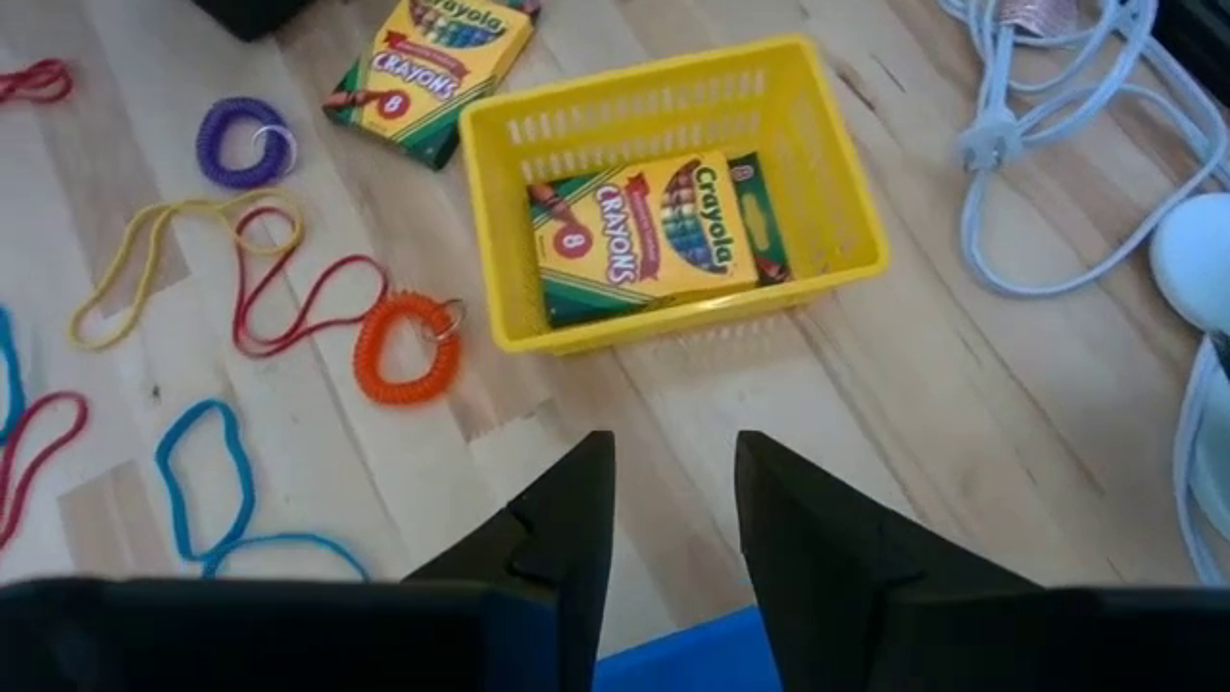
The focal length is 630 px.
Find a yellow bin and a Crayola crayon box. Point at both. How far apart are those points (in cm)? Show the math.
Yellow bin: at (737, 98), depth ≈ 28.3 cm
Crayola crayon box: at (642, 243), depth ≈ 28.8 cm
Difference in the image plane ≈ 7.8 cm
Depth difference = 28.8 − 28.3 = 0.5 cm
Straight-line distance = √(difference in the image plane² + depth difference²) = √(7.8² + 0.5²) = 7.8 cm
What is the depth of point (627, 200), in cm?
29.5
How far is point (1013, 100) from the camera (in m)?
0.311
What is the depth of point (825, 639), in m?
0.070
